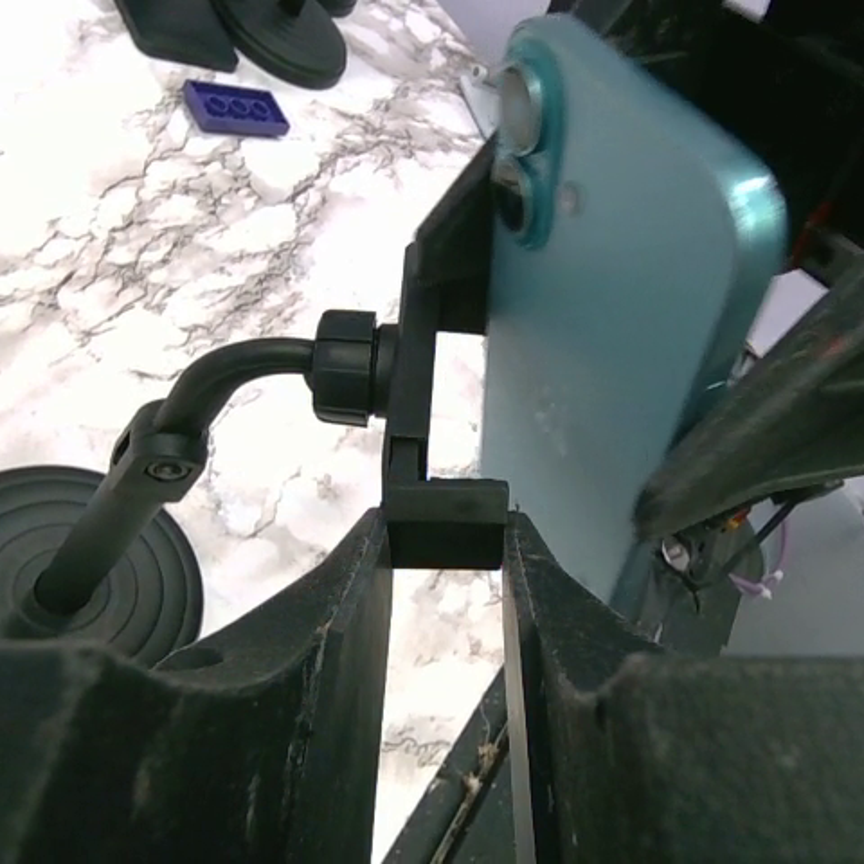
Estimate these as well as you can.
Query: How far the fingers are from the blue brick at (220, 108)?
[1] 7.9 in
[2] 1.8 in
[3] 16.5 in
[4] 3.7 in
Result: [3]
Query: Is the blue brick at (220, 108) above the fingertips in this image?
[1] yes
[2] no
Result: [1]
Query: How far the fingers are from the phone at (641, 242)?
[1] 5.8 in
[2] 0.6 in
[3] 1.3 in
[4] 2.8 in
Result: [4]
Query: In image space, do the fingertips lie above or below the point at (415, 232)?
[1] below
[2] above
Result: [1]
